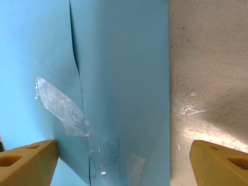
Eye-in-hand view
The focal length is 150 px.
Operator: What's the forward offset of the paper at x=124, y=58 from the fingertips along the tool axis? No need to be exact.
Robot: 4 cm in the pointing direction.
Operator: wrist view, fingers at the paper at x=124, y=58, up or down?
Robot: Up in the wrist-cam view.
